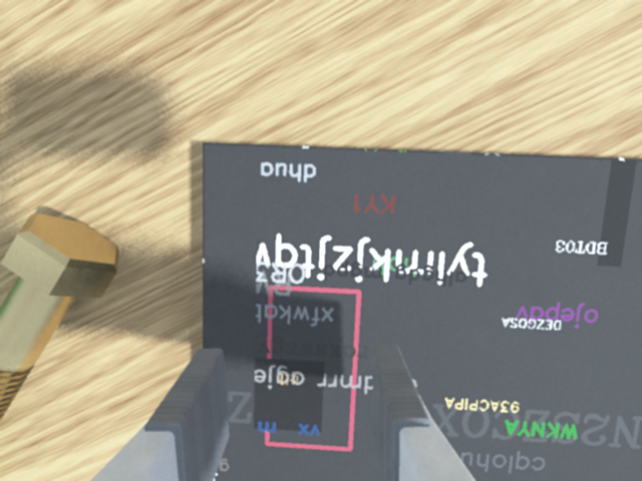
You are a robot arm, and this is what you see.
Guess how far the box near (433,280) is from the lens. Reply in plain English.
=> Relative to the camera, the box near (433,280) sits at a depth of 0.129 m.
Say the depth of the bolt near (55,272). Reply in plain English.
=> The distance between the lens and the bolt near (55,272) is 0.126 m.
i need the depth for the spot at (321,241)
Reply in plain English.
=> From where the picture was taken, the spot at (321,241) is about 0.128 m away.
